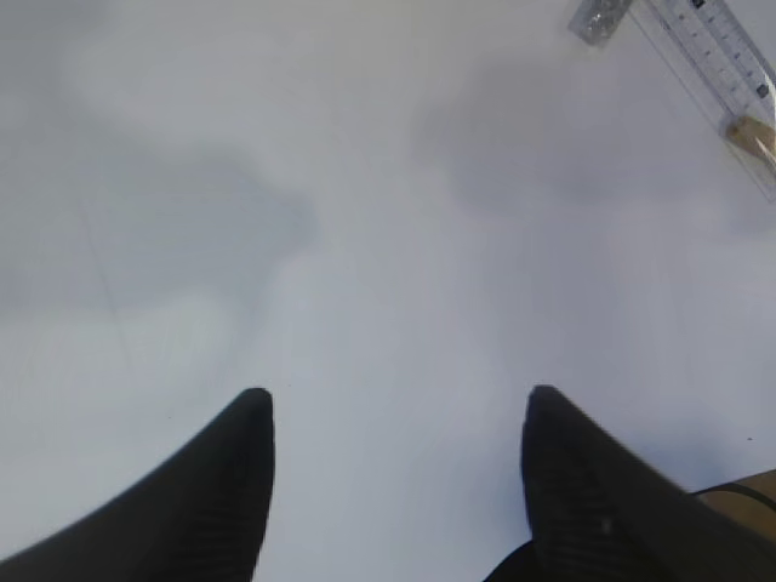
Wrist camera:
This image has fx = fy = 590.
**Left or right of the claw is the ruler? Tell me briefly.**
Right!

**Determine the axial distance between the fingertips and the ruler. (in centimeters) No need to be exact. Tell me briefly.**
Around 20 centimetres forward.

**Looking through the wrist camera, do I go up or down to face the ruler head-on? Tell me briefly.**
Go up to aim at the ruler.

